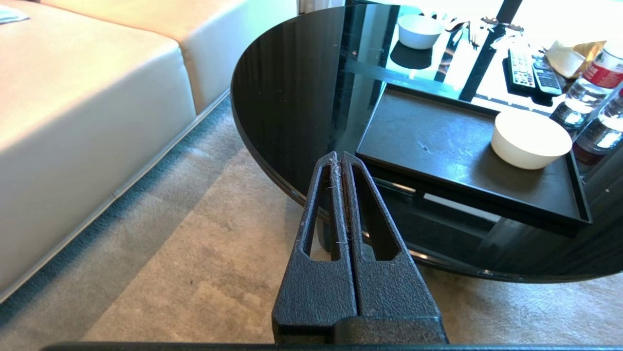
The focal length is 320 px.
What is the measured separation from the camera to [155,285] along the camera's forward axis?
0.814 meters

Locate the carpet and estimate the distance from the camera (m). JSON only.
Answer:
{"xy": [194, 273], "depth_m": 0.841}

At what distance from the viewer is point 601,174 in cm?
54.3

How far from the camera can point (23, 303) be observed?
0.774m

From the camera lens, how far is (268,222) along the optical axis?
963 mm

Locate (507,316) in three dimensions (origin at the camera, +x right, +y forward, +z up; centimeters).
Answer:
(50.6, 80.8, -34.7)

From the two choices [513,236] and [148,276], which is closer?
[513,236]

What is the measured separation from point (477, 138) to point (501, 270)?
269 millimetres

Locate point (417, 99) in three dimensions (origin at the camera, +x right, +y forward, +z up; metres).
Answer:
(0.222, 0.659, 0.169)

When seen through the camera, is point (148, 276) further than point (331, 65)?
Yes

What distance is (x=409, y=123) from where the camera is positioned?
60.1 cm

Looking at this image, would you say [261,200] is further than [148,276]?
Yes

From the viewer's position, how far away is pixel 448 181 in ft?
1.608

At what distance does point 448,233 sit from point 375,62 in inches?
19.27

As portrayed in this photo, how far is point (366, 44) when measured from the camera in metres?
0.837

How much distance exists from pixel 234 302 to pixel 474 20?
1.099 m

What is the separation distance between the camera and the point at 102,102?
0.698 metres

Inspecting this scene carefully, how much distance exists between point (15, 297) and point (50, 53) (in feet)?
1.973
